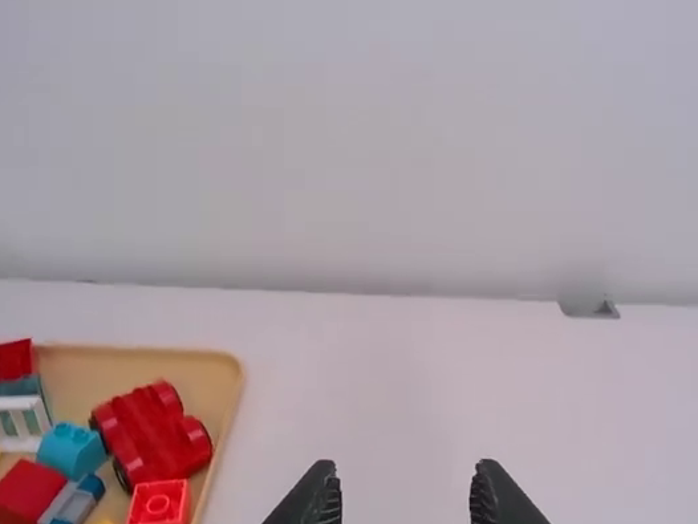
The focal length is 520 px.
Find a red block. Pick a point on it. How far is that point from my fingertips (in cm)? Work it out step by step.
Where the fingertips would meet: at (404, 488), depth ≈ 9.5 cm
Red block: at (159, 511), depth ≈ 32.1 cm
Ahead = object depth − fingertip depth = 32.1 − 9.5 = 22.6 cm
Right of the fingertips ≈ -15.2 cm
Down from the fingertips ≈ 9.7 cm
Total distance = √(ahead² + right² + down²) = √(22.6² + (-15.2)² + 9.7²) = 28.9 cm
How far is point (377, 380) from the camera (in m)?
0.469
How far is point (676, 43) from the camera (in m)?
0.478
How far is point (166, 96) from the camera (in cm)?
48.3
